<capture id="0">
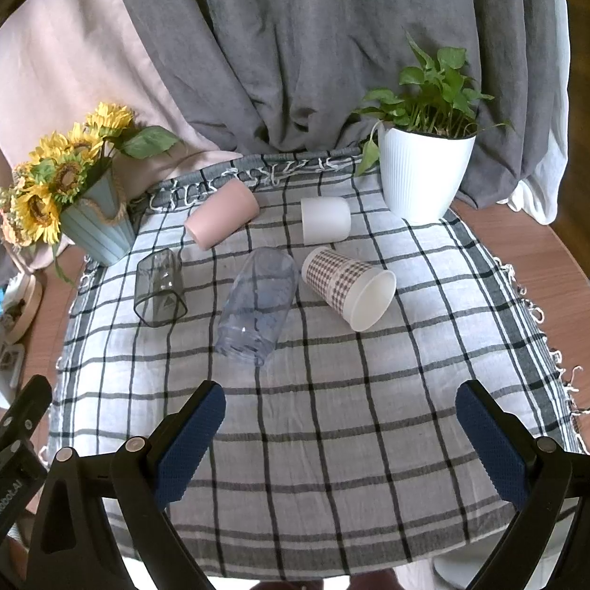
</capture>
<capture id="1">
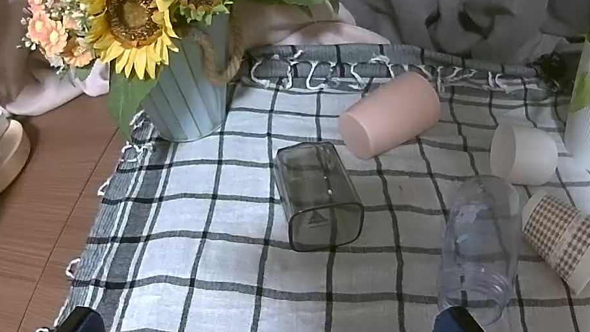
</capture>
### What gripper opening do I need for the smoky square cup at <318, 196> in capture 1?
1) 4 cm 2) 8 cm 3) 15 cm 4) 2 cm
2

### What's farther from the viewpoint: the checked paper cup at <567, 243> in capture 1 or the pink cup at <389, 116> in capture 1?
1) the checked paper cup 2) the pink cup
2

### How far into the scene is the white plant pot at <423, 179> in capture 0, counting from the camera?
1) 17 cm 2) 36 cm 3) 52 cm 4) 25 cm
2

